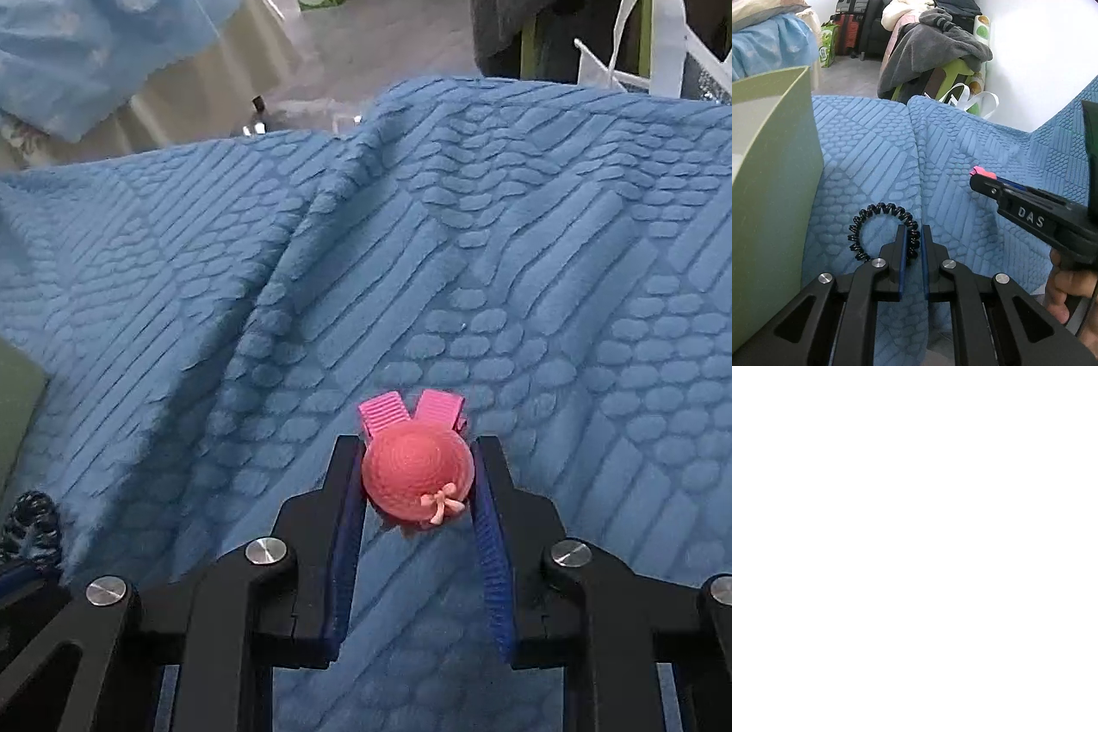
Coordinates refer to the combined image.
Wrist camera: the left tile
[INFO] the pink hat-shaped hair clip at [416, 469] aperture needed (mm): 24
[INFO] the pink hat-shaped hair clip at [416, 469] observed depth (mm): 109
